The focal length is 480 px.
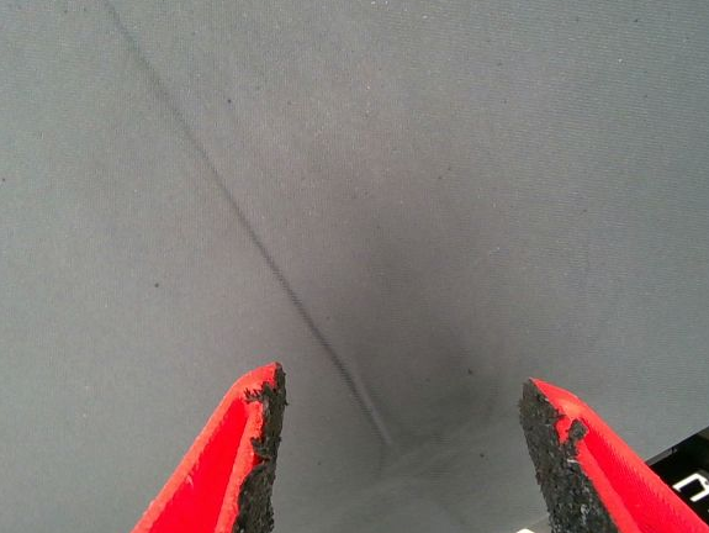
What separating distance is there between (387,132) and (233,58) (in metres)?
0.064

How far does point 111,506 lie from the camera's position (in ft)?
0.678

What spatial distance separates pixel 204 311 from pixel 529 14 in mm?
172

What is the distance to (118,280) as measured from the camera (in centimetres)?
19.1

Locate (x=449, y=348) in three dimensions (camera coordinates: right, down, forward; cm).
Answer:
(4.0, 3.4, 20.1)

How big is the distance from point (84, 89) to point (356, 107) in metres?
0.102

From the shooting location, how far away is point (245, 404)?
0.263ft

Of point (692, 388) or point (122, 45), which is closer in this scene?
point (122, 45)

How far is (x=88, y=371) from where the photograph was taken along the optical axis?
19.7cm

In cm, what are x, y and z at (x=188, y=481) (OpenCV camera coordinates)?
(-2.3, 3.0, 6.6)

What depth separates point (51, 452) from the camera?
202 millimetres

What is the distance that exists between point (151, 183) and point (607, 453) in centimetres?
17.5

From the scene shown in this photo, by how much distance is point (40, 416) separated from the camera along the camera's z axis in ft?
0.654

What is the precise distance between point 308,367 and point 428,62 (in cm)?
13.0

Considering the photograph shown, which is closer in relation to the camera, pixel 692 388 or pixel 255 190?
pixel 255 190

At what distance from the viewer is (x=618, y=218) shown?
0.640 ft

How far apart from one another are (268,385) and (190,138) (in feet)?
0.427

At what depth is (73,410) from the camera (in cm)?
19.9

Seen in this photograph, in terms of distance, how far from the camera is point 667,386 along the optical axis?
0.207 meters

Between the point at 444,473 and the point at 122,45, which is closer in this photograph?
the point at 122,45

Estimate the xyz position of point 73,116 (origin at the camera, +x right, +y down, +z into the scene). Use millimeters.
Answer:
(-106, -56, 181)
